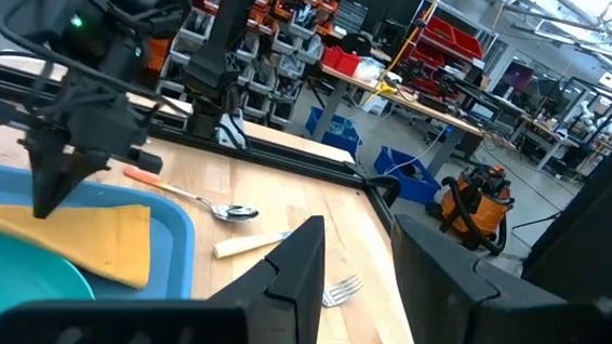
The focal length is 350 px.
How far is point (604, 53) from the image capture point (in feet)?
15.451

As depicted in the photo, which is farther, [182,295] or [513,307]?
[182,295]

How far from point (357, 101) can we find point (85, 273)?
4.267 metres

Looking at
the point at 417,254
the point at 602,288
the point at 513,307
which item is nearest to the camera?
the point at 513,307

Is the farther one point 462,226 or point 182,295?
point 462,226

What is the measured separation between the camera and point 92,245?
1.251ft

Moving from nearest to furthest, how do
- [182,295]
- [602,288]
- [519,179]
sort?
[182,295], [602,288], [519,179]

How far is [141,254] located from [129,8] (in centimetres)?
26.1

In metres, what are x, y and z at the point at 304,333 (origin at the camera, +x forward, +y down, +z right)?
(0.069, 0.032, 0.000)

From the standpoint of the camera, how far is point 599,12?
454.6 cm

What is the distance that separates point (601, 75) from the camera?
190.03 inches

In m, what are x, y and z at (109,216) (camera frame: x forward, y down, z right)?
(0.414, 0.052, -0.228)

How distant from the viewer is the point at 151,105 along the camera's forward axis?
67.6 centimetres

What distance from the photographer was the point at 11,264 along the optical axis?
0.322 m

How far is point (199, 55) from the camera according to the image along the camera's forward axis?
56.9cm

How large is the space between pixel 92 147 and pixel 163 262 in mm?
146

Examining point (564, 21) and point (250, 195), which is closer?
point (250, 195)

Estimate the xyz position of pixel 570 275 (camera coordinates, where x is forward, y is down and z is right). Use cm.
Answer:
(206.3, 63.9, 163.6)

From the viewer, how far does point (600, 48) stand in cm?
471.0

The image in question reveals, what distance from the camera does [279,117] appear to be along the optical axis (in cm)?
244.1

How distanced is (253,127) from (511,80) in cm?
537.1

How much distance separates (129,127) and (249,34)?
76.64 inches

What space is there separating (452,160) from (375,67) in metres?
1.947
